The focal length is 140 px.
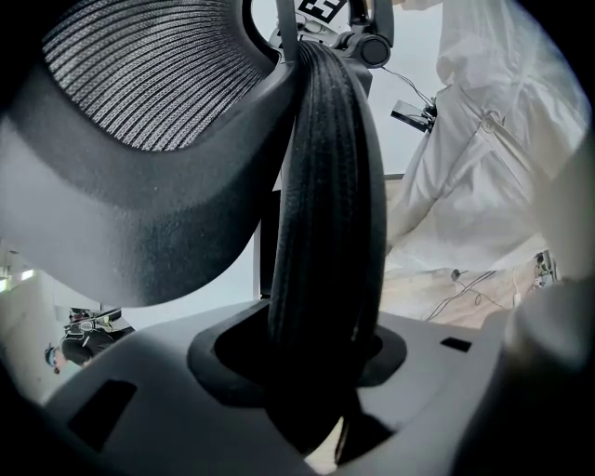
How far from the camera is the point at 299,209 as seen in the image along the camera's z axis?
0.207 feet

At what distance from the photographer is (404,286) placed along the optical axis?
75.2 centimetres

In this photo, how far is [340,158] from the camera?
59 mm

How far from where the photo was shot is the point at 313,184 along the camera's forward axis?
0.062 m

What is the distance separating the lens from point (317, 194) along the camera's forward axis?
0.061m

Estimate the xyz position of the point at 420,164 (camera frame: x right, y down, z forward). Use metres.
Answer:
(0.520, -0.310, 0.442)

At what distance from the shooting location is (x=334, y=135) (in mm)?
60

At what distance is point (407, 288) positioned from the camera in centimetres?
74.2

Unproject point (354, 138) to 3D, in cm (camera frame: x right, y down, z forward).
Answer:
(2.8, -4.9, 5.8)

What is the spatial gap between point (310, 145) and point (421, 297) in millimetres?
1096

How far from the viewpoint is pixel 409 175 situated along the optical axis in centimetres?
52.8

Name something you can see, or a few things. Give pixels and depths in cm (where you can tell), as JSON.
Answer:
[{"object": "office chair", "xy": [327, 186], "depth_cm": 6.1}, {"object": "marker cube", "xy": [323, 7]}, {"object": "thin cable", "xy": [474, 282]}, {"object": "white garment", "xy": [483, 177]}]
